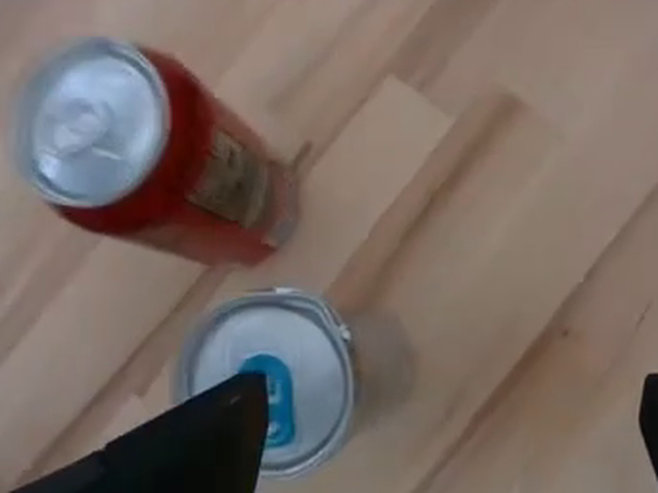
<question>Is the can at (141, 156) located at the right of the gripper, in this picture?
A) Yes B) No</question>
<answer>B</answer>
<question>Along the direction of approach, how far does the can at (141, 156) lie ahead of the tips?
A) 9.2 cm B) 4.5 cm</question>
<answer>A</answer>
